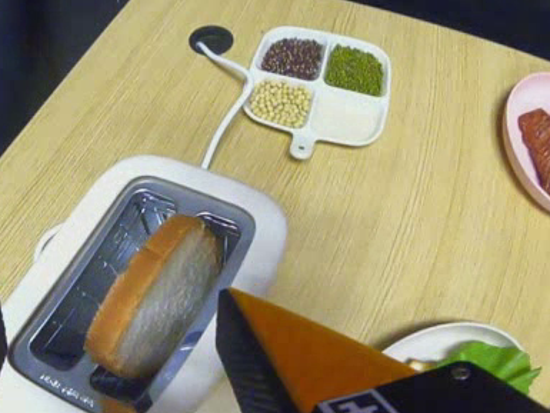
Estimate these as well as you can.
Q1. Give me the range from the camera to pixel 150,95. Reply in plain English.
A1. Looks like 51.0 cm.

Q2. Give me the range from the camera to the wooden table at 423,249. Reply in plain English.
A2. Looks like 44.6 cm.

Q3. Give me the range from the camera to the white divided dish at 360,117. Reply in plain English.
A3. Looks like 49.2 cm.

Q4. Give me the range from the camera to the white toaster at 266,227. Reply in plain English.
A4. Looks like 26.3 cm.

Q5. Give me the range from the camera to the white plate at 437,339. Reply in plain English.
A5. Looks like 38.6 cm.

